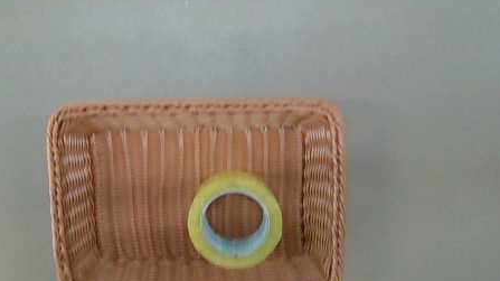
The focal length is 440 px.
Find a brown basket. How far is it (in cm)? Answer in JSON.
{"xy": [130, 161], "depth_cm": 56.0}
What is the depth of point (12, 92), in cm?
55.8
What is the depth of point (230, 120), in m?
0.534
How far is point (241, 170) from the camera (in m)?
0.560
